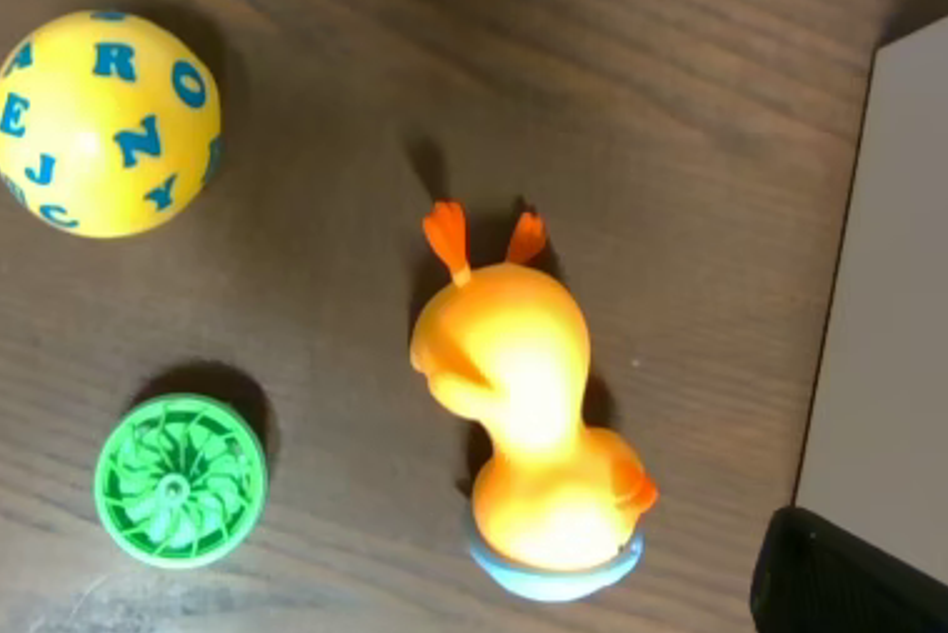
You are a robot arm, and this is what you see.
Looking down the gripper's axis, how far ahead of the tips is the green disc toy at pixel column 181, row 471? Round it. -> approximately 12 centimeters
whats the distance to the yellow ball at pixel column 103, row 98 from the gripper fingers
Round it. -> approximately 15 centimeters
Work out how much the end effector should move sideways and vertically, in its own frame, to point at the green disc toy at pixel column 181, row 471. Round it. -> left 5 centimeters; down 9 centimeters
